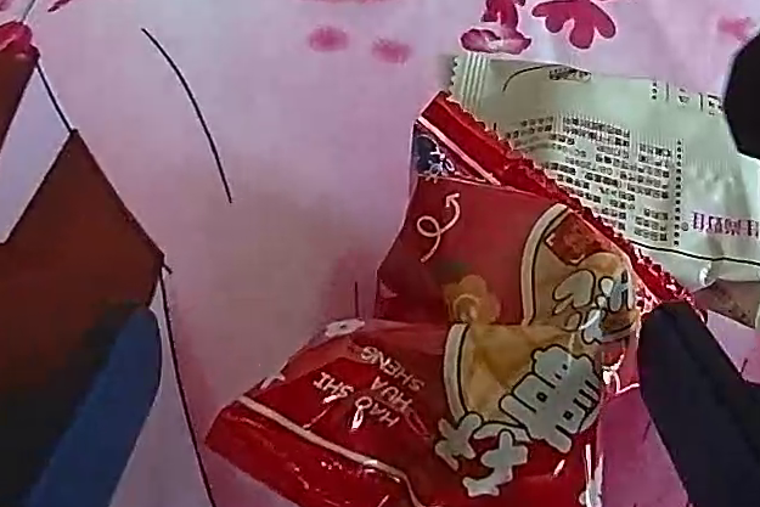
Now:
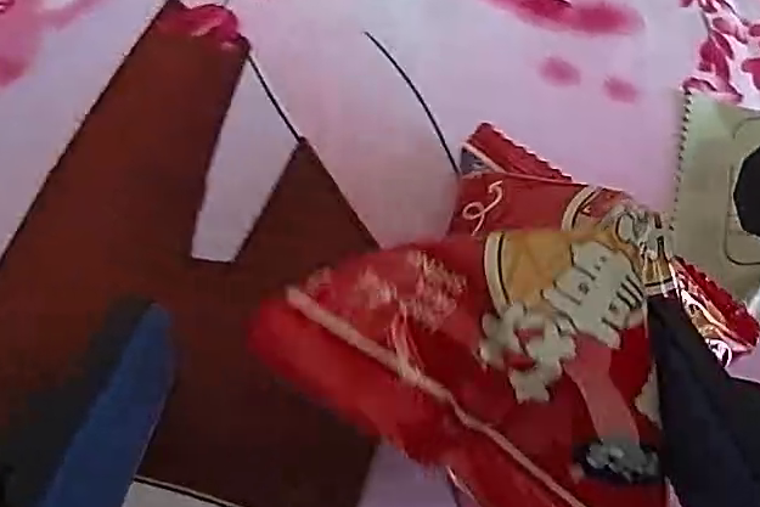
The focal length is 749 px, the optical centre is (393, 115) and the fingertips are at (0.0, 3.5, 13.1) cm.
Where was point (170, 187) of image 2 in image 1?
out of view
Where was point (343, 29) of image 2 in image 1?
[123, 29]
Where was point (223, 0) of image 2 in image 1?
[21, 17]
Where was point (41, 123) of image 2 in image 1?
out of view
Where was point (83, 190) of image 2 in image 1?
out of view
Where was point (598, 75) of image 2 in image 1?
[369, 39]
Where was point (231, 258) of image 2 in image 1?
[4, 239]
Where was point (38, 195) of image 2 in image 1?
out of view
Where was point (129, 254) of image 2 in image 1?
out of view
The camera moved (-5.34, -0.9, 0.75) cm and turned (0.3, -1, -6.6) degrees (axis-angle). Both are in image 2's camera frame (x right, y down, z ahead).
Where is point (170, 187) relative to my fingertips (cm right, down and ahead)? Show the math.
In image 1: out of view, so can't triangulate
Depth ≈ 14.8 cm
Right of the camera ≈ -4.6 cm
Down from the camera ≈ 1.5 cm
Offset = (right, down, depth) - fingertips = (-4.6, 1.5, 14.8) - (0.0, 3.5, 13.1) = (-4.6, -2.0, 1.7) cm
Would the fingertips close on that exact spot? no
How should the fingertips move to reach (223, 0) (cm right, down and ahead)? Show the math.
In image 1: (21, 17)
Lens distortion: too large to triangulate
Depth ≈ 18.5 cm
Right of the camera = (x - centre x) × depth / focal length = (223 - 393) × 18.5 / 749 = -4.2 cm
Down from the camera = (y - centre y) × depth / focal length = (0 - 115) × 18.5 / 749 = -2.8 cm
Offset = (right, down, depth) - fingertips = (-4.2, -2.8, 18.5) - (0.0, 3.5, 13.1) = (-4.2, -6.3, 5.4) cm
Would the fingertips close on that exact spot? no
